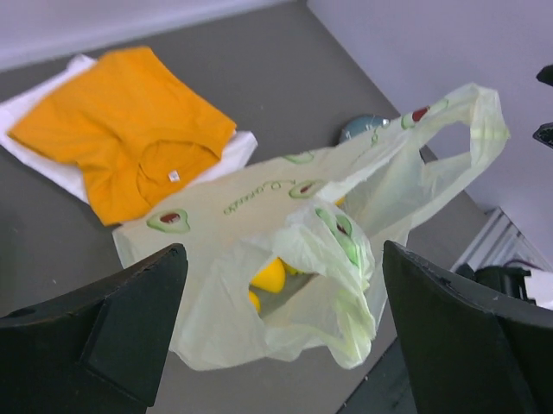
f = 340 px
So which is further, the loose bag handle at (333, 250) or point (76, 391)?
the loose bag handle at (333, 250)

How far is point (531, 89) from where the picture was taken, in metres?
0.624 metres

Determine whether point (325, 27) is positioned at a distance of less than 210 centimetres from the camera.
yes

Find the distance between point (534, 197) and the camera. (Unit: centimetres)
72.4 centimetres

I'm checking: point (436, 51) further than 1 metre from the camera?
no

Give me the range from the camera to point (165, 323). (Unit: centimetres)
12.2 centimetres

